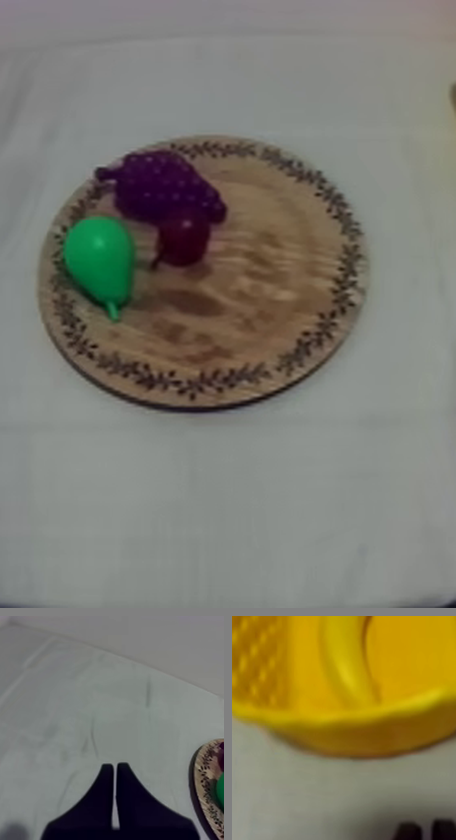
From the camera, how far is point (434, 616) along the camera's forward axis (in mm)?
343

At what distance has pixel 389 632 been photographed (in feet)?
1.13

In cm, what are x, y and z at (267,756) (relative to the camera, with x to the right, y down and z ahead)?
(-5.3, 1.9, 32.6)

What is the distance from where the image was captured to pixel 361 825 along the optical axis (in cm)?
29.9

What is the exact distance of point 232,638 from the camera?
0.913ft

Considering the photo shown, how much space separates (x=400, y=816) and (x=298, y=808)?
68 millimetres

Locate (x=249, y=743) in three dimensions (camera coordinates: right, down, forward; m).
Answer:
(-0.067, 0.010, 0.331)

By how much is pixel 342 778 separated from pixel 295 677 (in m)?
0.08

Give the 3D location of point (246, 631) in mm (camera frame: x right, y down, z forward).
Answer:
(-64, -61, 295)

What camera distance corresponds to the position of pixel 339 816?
11.94 inches

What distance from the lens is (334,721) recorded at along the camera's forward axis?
21.2cm

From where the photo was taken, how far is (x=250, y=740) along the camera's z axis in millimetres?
332

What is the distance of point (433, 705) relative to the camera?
8.21 inches

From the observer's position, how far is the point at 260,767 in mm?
323

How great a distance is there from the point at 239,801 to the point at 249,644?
0.10 metres
